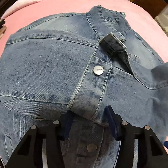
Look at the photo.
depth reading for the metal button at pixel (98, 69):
135 millimeters
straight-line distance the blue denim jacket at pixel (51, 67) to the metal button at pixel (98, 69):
81 millimeters
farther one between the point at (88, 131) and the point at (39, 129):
The point at (88, 131)
